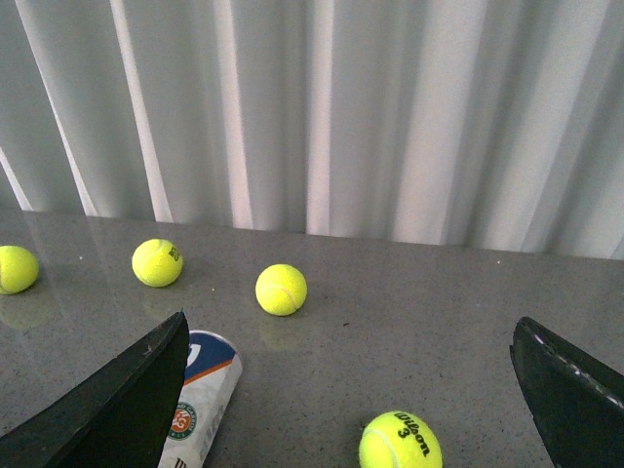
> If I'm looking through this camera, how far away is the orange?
Not in the image.
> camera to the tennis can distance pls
335 millimetres.
